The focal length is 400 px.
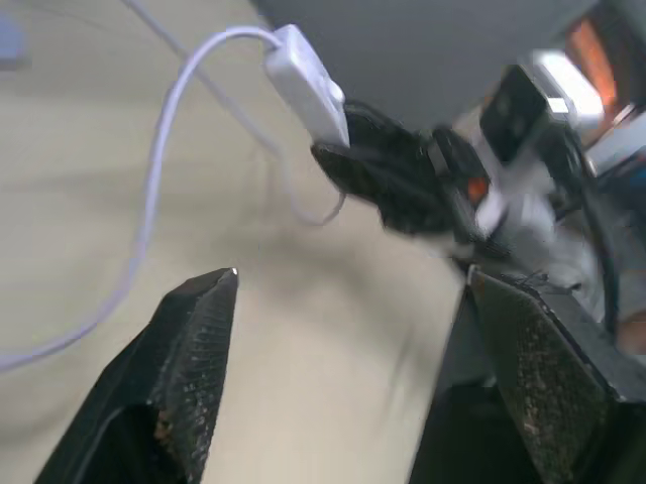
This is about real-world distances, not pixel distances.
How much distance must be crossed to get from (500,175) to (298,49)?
12.9cm

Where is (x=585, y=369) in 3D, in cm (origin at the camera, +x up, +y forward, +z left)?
(-2.0, 6.1, -4.1)

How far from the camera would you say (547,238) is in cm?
25.8

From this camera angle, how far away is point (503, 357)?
3.31 inches

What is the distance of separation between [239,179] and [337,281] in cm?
11.9

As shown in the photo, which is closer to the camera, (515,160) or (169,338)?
(169,338)

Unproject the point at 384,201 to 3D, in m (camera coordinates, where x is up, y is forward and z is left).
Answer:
(0.022, 0.207, -0.032)

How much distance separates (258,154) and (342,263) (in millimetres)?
127

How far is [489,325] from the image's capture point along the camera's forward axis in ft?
0.30

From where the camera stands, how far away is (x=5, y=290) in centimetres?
14.8

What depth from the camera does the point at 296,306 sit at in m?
0.28

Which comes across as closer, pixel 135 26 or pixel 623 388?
pixel 623 388

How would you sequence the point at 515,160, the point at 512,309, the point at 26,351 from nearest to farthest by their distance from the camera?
the point at 512,309, the point at 26,351, the point at 515,160

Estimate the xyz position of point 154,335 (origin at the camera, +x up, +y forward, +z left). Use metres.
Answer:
(-0.016, 0.068, 0.029)

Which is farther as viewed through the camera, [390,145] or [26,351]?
[390,145]

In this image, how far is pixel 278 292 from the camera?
0.28 meters

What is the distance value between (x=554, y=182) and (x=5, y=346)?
0.26 m

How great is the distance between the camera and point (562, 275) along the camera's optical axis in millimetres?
272

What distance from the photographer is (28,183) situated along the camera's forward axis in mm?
182

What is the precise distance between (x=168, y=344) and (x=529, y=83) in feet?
0.67

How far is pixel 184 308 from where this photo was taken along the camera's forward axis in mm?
74

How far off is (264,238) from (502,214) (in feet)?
0.54

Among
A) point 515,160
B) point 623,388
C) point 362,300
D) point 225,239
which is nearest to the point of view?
point 623,388
